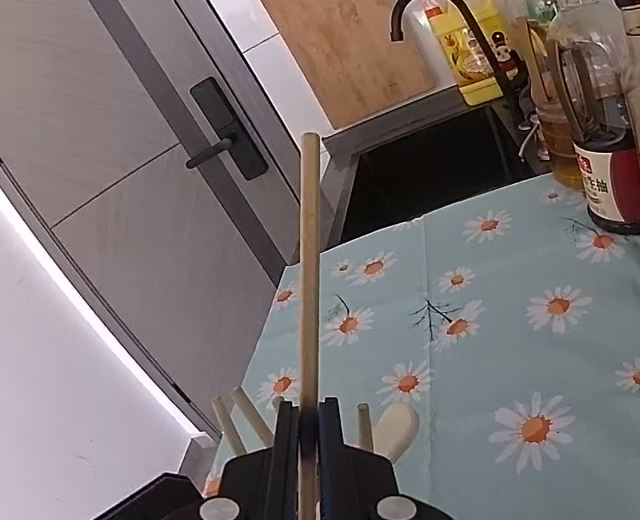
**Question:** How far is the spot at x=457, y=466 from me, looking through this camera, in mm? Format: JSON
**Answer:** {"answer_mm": 324}

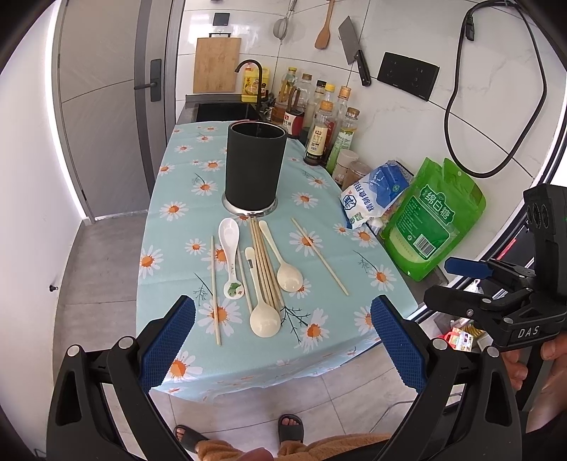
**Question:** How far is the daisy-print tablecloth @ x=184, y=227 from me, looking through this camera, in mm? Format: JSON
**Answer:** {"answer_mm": 381}

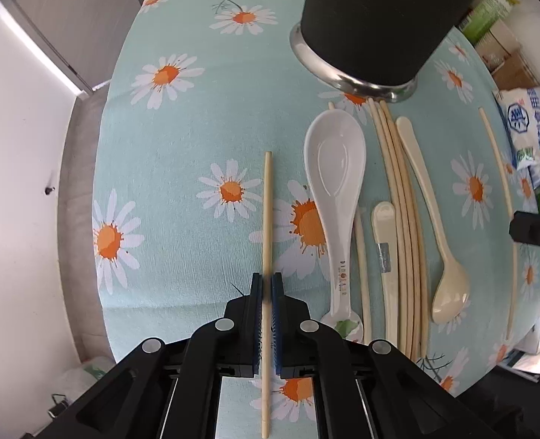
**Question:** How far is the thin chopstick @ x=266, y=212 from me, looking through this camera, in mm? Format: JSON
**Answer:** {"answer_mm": 133}

